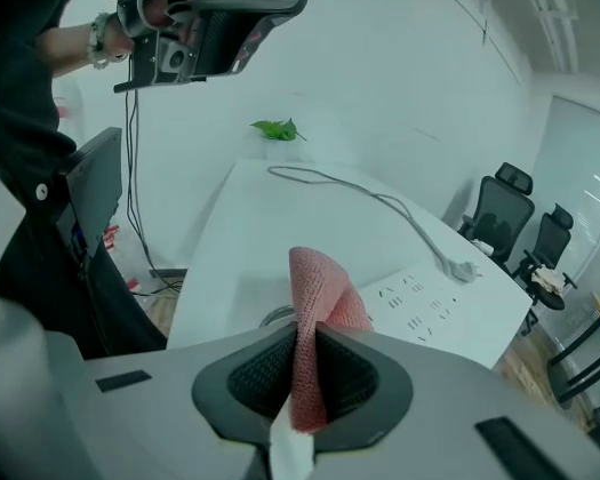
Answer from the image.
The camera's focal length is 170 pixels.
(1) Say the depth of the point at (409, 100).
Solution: about 70.1 centimeters
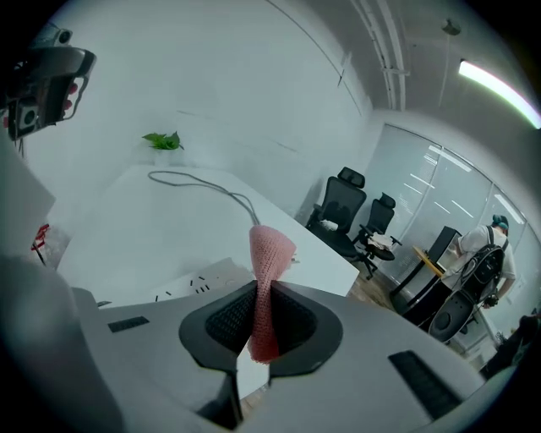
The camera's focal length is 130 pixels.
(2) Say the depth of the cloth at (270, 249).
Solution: about 11.4 centimeters
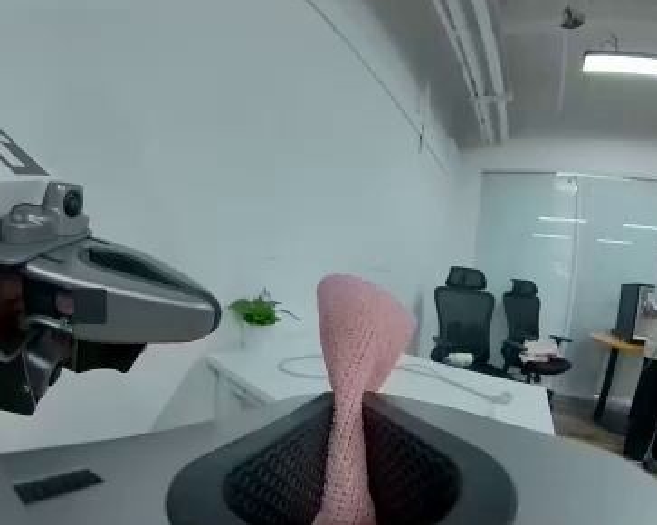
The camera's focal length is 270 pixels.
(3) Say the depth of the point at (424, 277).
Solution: about 232.3 centimeters
